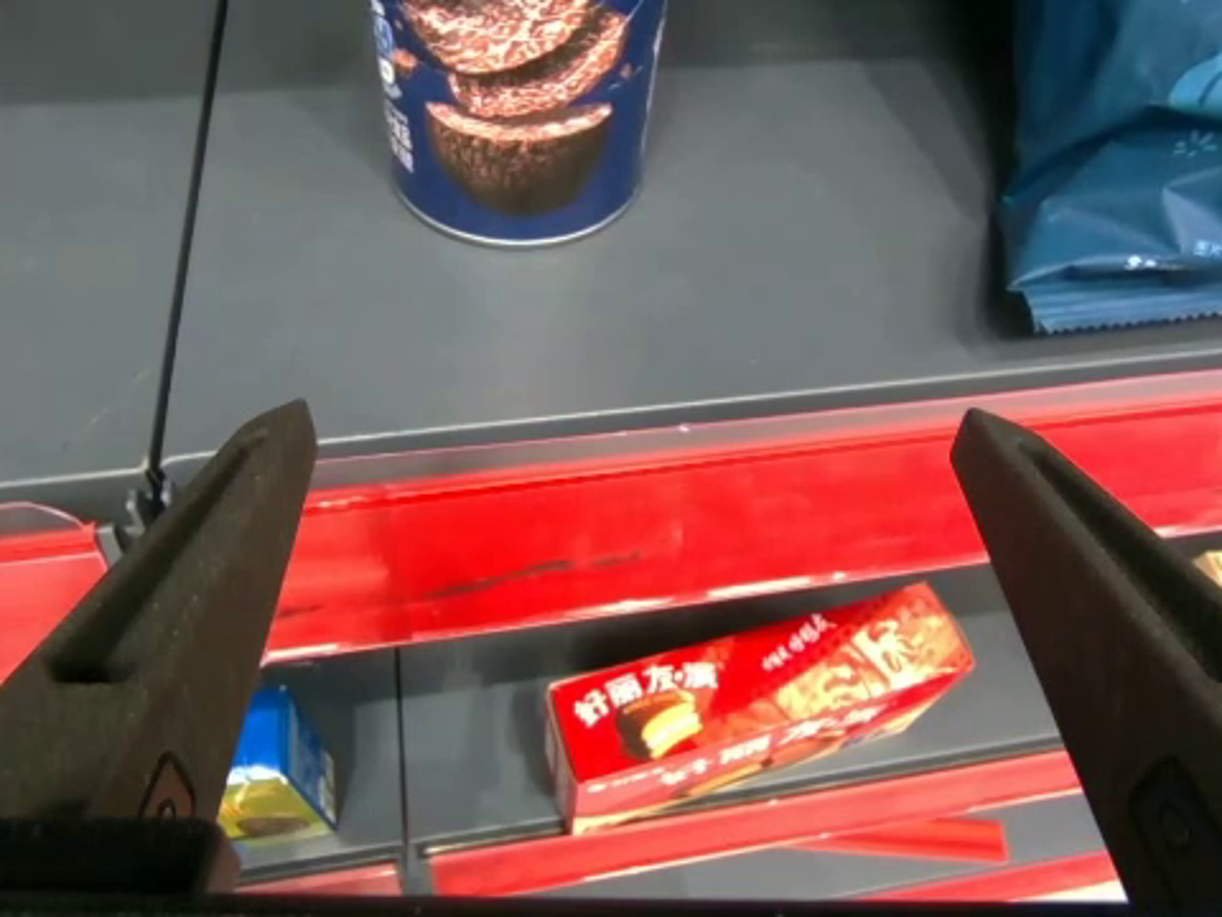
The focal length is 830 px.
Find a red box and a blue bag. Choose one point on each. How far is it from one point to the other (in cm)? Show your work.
Red box: at (762, 701), depth ≈ 45.5 cm
Blue bag: at (1197, 154), depth ≈ 17.8 cm
Gap across the image ≈ 20.4 cm
Depth gap = 45.5 - 17.8 = 27.7 cm
Distance = sqrt(gap across the image^2 + depth gap^2) = sqrt(20.4^2 + 27.7^2) = 34.4 cm
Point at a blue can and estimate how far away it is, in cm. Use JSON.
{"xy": [518, 92], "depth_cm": 18.5}
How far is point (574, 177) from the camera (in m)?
0.204
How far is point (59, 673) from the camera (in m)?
0.074
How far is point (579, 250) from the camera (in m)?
0.215
